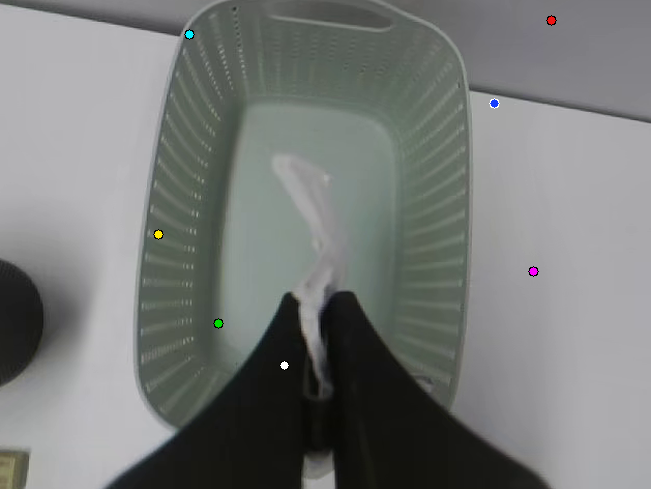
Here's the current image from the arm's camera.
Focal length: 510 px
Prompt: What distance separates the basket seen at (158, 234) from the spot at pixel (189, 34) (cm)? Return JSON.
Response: {"answer_cm": 10}

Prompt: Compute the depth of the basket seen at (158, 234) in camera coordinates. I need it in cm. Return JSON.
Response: {"answer_cm": 25}

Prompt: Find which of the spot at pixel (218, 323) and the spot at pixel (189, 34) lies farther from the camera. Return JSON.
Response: {"answer": "spot at pixel (218, 323)"}

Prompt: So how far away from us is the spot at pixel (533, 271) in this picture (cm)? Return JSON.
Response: {"answer_cm": 33}

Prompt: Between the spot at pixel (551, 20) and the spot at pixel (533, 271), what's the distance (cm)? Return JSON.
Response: {"answer_cm": 15}

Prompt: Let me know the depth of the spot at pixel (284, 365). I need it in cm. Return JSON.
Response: {"answer_cm": 9}

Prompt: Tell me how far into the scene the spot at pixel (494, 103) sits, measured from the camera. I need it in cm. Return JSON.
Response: {"answer_cm": 34}

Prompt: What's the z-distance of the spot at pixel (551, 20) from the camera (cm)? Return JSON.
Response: {"answer_cm": 28}

